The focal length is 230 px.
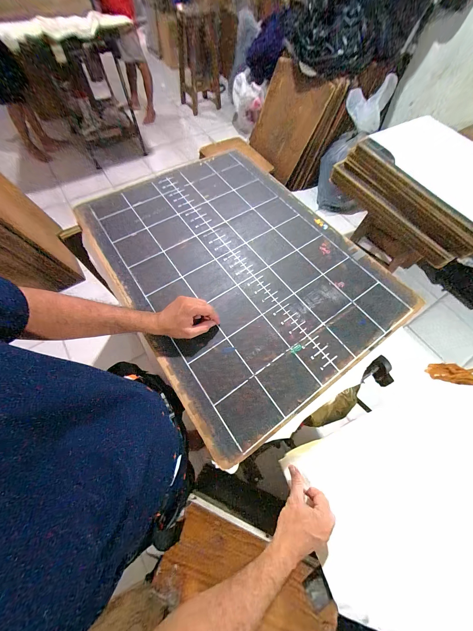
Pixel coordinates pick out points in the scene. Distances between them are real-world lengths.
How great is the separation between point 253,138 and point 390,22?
3.658 feet

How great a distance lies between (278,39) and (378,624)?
104.27 inches

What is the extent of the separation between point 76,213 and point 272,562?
2.908ft

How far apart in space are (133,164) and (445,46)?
2.505m

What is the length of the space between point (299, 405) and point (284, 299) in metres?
0.236

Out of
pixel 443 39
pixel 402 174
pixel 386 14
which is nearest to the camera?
pixel 402 174

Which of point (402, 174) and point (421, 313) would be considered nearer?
point (402, 174)

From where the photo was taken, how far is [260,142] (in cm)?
211.2

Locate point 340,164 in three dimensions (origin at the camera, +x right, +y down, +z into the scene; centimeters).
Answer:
(58.5, -85.2, 127.8)

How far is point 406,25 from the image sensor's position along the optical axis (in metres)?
1.433

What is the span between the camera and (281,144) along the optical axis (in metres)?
1.995

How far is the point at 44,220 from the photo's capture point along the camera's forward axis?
151.5 centimetres

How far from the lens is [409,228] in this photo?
1197mm

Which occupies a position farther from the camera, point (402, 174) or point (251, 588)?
point (402, 174)

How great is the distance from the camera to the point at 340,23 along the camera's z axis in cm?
136.2

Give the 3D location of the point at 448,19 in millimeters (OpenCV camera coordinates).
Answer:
(1399, -1956, 1495)

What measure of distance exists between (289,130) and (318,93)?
0.326m

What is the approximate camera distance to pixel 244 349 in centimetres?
49.1

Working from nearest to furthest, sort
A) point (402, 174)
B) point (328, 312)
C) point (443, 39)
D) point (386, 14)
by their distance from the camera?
point (328, 312) < point (402, 174) < point (386, 14) < point (443, 39)

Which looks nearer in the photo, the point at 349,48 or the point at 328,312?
the point at 328,312

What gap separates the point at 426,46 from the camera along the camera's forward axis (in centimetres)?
166.2

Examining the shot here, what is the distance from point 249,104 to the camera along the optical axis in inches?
82.62

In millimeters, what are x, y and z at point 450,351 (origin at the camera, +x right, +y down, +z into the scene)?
(1404, 233, 1484)
